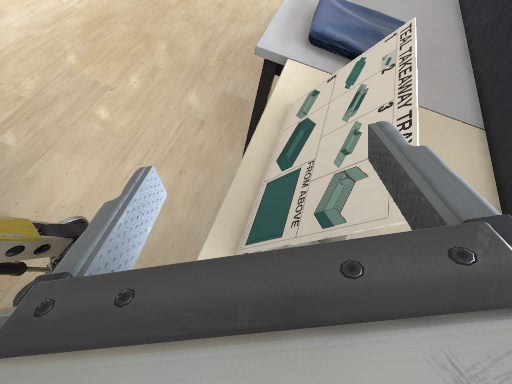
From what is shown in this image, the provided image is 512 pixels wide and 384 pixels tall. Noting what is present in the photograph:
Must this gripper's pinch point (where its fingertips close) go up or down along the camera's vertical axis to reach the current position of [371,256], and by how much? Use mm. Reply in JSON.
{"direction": "down", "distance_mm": 29}

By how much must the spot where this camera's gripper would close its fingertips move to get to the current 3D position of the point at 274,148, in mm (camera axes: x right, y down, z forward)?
(39, -81, 485)

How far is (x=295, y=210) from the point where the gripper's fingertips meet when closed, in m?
0.288

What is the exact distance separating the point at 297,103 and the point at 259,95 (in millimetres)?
338

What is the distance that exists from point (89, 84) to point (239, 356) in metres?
2.039

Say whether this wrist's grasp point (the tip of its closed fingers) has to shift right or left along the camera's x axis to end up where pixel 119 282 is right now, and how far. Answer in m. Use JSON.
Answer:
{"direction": "left", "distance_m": 0.035}

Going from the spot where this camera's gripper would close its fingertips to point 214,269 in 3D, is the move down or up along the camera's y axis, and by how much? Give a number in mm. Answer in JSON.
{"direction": "down", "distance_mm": 34}

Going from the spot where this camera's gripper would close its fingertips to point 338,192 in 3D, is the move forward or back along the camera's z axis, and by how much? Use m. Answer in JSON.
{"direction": "forward", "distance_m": 0.228}

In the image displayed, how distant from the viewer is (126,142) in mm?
1538

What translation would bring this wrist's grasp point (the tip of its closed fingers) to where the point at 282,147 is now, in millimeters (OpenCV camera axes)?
(54, -77, 450)

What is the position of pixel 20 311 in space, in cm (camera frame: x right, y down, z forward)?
(-5.6, 2.9, 6.9)

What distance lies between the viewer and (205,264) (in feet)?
0.224

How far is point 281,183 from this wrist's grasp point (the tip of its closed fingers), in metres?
0.364

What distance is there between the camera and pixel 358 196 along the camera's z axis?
0.347 meters

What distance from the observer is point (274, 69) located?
894 millimetres

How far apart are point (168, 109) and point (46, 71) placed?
74.8 centimetres

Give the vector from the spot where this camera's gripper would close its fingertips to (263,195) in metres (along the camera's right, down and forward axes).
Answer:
(0.012, 0.022, 0.388)

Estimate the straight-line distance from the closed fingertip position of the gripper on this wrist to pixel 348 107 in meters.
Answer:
0.395

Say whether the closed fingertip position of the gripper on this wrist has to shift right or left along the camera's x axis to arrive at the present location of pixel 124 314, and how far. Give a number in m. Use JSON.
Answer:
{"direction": "left", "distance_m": 0.030}

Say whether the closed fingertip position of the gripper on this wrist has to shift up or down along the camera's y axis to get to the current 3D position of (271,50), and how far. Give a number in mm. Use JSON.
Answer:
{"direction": "up", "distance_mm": 393}
